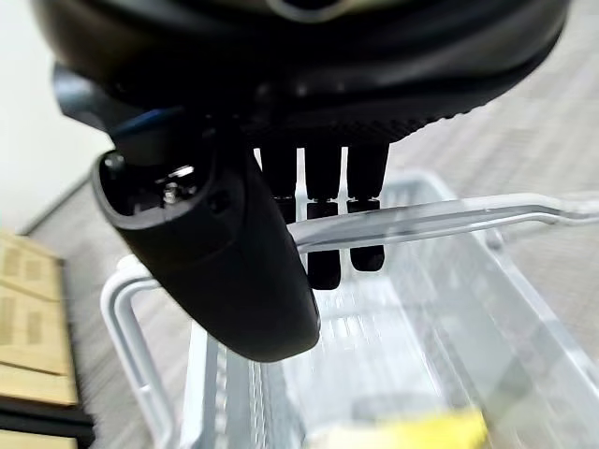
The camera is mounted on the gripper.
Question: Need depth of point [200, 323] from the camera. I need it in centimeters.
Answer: 7.7

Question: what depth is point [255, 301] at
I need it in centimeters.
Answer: 7.2

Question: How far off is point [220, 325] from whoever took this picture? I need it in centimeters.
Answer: 7.6

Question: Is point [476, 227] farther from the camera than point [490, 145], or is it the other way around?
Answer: point [490, 145]

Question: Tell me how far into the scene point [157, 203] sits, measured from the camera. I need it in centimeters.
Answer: 5.7

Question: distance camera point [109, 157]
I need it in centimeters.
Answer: 6.0

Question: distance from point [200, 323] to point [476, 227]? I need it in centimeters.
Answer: 13.4

